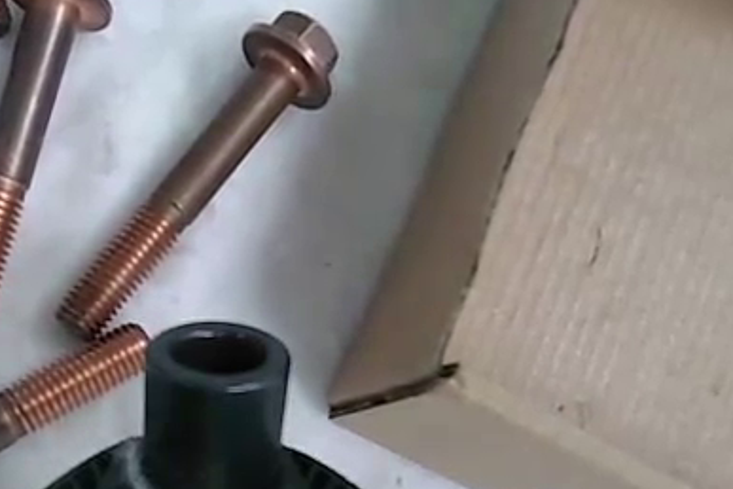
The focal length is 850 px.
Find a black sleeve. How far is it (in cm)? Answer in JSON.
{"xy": [214, 457], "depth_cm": 11.9}
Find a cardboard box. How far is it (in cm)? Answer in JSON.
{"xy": [654, 270], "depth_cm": 21.2}
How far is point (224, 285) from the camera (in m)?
0.192
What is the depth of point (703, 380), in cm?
21.2
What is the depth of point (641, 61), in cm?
22.2
